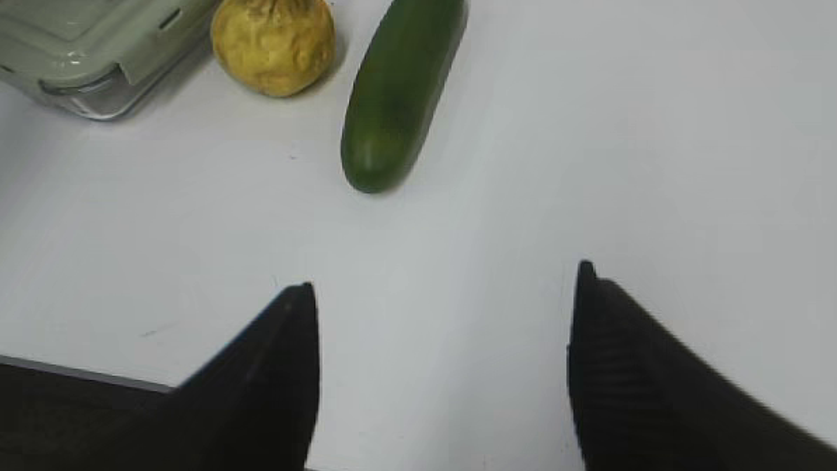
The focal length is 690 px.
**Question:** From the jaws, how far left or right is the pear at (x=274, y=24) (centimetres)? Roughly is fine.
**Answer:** 9 cm to the left, more or less.

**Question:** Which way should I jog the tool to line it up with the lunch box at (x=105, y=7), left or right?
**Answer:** left

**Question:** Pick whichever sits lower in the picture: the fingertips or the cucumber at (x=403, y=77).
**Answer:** In the picture, the fingertips appear lower than the cucumber at (x=403, y=77).

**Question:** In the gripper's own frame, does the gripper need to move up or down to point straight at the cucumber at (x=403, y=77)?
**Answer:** Move down.

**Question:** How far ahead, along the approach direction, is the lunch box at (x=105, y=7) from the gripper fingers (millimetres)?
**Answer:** About 311 mm along the axis.

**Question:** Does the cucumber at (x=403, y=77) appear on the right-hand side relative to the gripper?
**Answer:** No.

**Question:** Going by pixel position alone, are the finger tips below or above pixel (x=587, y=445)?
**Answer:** The finger tips appear above pixel (x=587, y=445) in the image.

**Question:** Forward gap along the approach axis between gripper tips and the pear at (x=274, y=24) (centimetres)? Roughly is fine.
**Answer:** About 30 cm.

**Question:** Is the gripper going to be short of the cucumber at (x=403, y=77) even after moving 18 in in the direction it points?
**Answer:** No.

